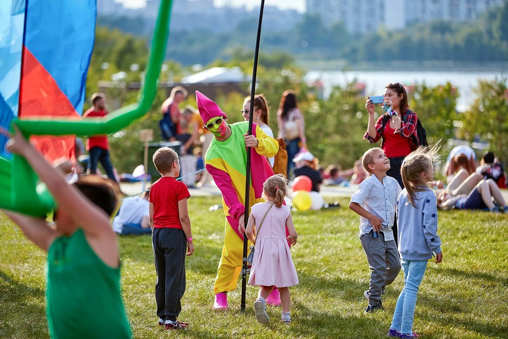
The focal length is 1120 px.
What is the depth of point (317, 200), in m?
20.64
